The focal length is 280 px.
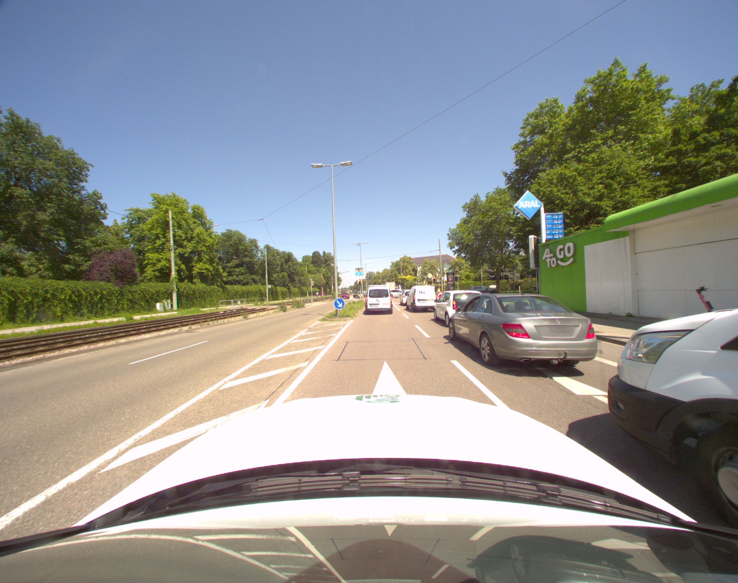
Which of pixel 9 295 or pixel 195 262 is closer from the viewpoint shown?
pixel 9 295

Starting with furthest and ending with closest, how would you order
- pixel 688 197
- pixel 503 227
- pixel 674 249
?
pixel 503 227 > pixel 674 249 > pixel 688 197

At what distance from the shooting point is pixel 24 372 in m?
6.36

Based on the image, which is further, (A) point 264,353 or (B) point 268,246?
(B) point 268,246

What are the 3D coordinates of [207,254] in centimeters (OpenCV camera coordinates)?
(-2205, -459, 3643)

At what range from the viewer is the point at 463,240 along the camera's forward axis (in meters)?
49.7

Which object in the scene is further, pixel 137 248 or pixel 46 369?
pixel 137 248

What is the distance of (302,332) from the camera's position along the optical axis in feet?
34.5

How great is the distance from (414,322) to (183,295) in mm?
29423

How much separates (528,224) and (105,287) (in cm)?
3655

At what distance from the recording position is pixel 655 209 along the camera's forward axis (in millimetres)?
8650

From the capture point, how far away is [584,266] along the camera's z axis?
12980 millimetres

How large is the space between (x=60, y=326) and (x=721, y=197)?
30.2m

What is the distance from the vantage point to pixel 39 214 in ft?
68.7

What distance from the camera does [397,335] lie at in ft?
30.0

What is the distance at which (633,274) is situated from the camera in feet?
34.7

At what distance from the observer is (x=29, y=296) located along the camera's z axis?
1695cm

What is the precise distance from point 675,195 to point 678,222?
4.99 feet

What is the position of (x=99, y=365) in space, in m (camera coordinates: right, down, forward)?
(-6.56, 1.77, 6.60)

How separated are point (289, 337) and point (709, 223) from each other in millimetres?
13318

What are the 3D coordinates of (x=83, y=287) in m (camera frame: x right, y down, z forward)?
(-21.20, -0.17, 20.15)

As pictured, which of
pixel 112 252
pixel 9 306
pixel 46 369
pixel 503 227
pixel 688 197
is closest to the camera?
pixel 46 369

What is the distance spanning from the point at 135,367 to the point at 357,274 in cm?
3348
